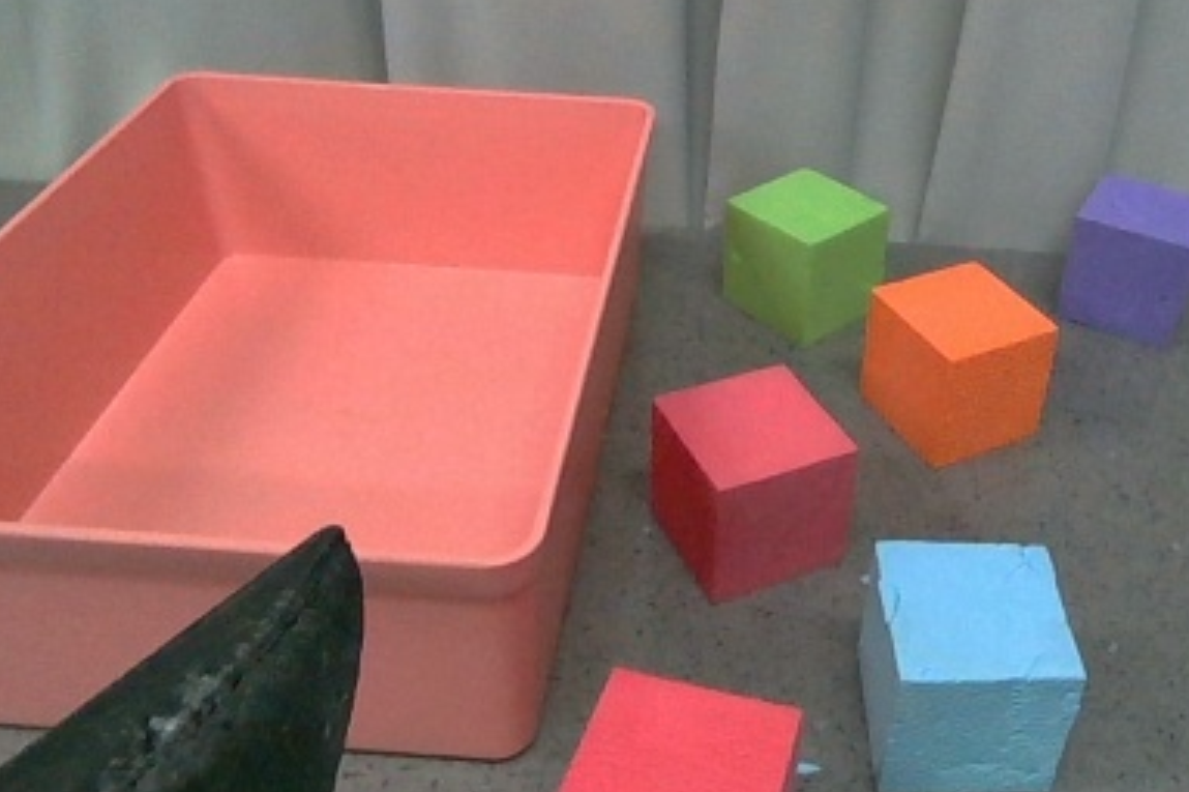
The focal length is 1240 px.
1. the green cube near x=802, y=237 how wide
Options: 25.1 cm | 8.3 cm | 43.6 cm | 14.4 cm
8.3 cm
2. Estimate depth: the green cube near x=802, y=237.
Options: 33.2 cm | 18.0 cm | 112.9 cm | 61.2 cm
61.2 cm
